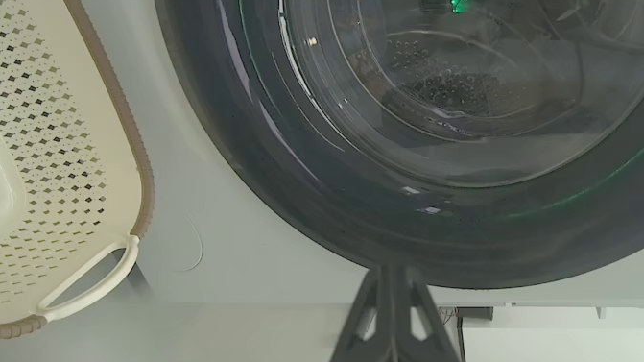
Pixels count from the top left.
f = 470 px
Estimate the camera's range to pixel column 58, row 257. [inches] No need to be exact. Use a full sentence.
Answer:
In camera coordinates, pixel column 58, row 257 has a depth of 19 inches.
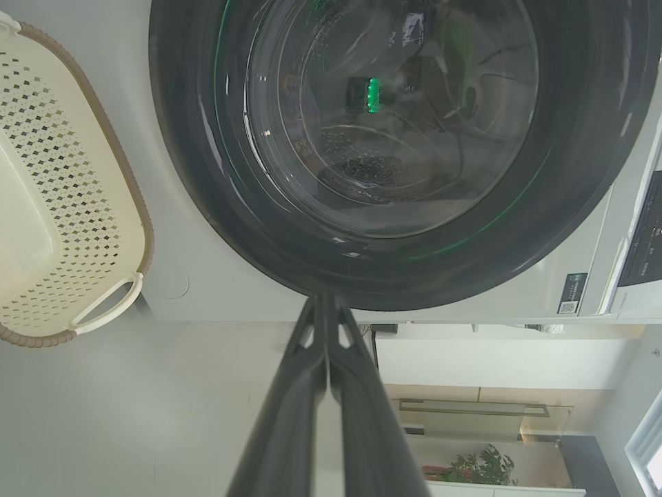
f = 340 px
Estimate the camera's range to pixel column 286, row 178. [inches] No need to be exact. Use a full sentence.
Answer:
In camera coordinates, pixel column 286, row 178 has a depth of 18 inches.
